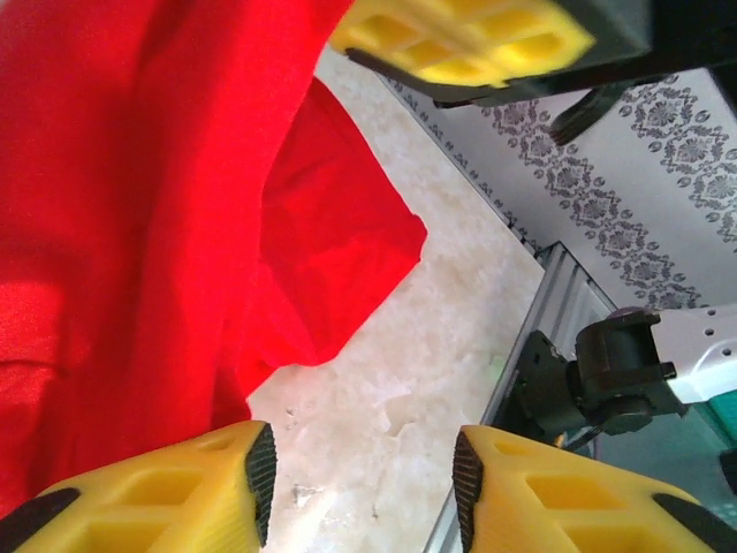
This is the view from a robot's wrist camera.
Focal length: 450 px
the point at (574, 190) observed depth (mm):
645
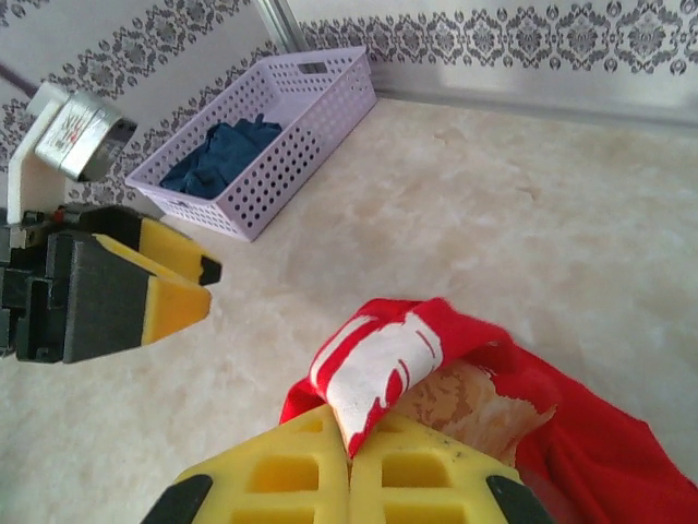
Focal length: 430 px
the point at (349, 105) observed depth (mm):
621
